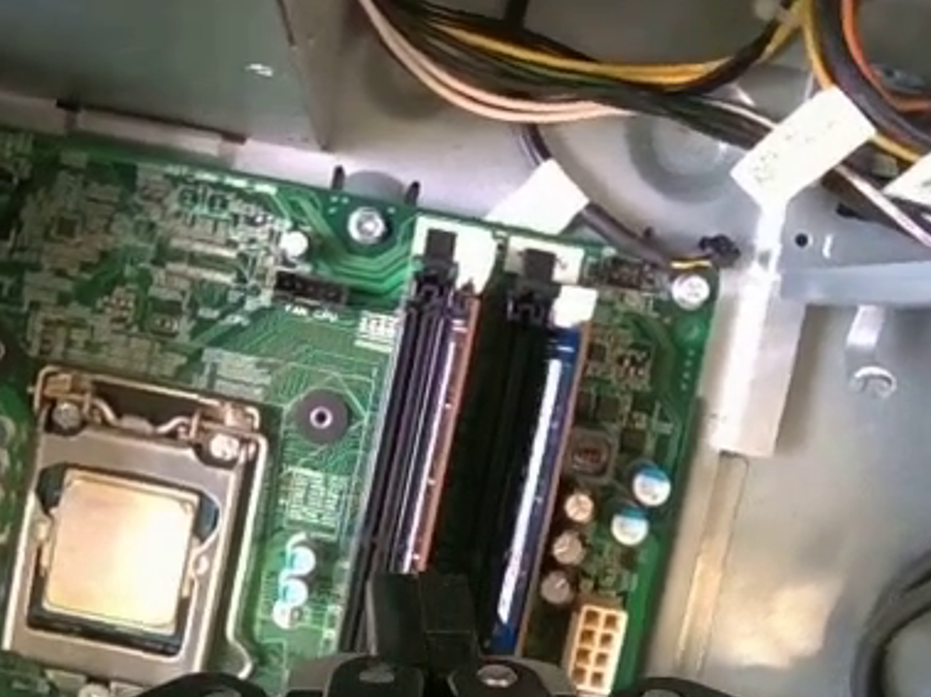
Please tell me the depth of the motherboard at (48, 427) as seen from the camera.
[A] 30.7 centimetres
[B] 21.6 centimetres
[B]

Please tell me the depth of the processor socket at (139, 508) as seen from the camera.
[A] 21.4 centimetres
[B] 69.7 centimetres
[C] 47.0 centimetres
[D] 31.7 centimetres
[A]

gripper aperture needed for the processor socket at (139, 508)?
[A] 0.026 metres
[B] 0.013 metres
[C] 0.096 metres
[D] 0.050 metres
[D]

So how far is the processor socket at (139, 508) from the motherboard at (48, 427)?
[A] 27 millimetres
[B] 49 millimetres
[A]

